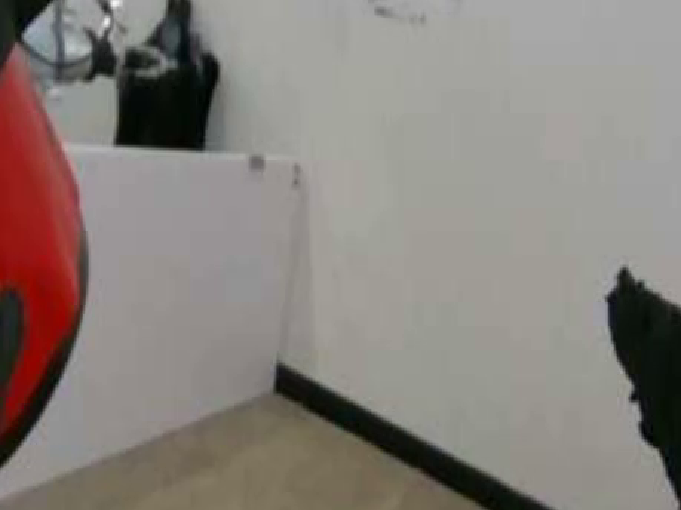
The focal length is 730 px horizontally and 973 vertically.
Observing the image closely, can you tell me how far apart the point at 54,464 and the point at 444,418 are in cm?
74.6

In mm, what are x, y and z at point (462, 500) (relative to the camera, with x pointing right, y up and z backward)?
(228, -352, -1404)

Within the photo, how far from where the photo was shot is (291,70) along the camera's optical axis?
1.620 m

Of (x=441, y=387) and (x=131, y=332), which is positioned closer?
(x=131, y=332)

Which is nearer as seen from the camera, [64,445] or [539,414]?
[64,445]

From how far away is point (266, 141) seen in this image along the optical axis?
165.9 centimetres

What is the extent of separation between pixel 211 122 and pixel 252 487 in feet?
2.421

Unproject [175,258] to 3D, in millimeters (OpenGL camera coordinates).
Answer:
(-295, -4, -1272)

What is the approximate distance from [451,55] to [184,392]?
70.1cm

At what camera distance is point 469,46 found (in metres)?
1.419

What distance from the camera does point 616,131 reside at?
1.294 meters

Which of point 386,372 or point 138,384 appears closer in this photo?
point 138,384

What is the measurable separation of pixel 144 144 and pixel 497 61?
75.9cm

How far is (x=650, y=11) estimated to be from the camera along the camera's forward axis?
4.149 feet

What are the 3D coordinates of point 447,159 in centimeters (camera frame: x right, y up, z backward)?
(20.0, 13.8, -144.8)

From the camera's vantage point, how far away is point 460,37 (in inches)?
56.12

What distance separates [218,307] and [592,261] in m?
0.681

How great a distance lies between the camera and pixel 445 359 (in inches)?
57.16

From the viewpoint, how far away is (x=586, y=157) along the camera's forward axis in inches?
51.96

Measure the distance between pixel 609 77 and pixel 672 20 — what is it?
11.1cm

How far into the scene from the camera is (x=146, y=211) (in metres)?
1.183
